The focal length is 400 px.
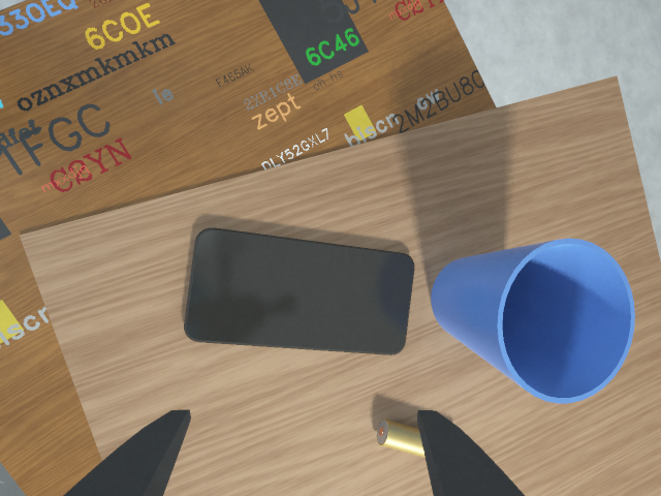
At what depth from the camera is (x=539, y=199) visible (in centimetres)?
33.5

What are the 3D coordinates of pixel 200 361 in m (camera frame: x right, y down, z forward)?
(-0.088, 0.077, 0.273)

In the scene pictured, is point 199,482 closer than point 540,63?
Yes

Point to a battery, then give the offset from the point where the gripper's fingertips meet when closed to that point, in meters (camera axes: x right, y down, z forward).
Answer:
[400,437], offset (0.059, 0.081, 0.155)

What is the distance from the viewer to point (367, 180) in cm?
29.9

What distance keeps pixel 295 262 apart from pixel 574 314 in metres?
0.189

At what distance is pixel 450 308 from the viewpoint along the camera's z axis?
0.274m

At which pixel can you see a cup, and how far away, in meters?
(542, 315), 0.288 meters

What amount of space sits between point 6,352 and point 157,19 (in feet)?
0.762

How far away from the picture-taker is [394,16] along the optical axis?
1.001 ft

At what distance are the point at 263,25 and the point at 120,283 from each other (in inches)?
7.92

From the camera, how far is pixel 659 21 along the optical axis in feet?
4.182

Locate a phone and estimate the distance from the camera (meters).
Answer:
(297,293), 0.279 meters

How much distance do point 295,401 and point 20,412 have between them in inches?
6.78

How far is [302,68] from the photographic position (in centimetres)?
28.9

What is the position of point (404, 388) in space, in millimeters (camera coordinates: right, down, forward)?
(56, 107, 308)

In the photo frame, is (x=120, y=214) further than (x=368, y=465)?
No

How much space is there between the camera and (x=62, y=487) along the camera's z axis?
25.6 cm

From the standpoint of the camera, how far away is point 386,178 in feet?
0.994

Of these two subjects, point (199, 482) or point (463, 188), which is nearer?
point (199, 482)
